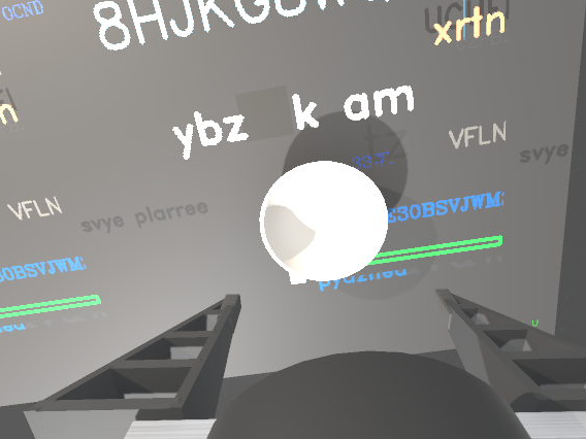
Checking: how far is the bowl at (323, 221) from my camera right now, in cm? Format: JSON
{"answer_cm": 25.7}
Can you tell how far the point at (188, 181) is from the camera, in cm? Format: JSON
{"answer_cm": 25.6}
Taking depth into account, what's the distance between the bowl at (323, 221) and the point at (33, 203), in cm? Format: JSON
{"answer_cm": 22.7}
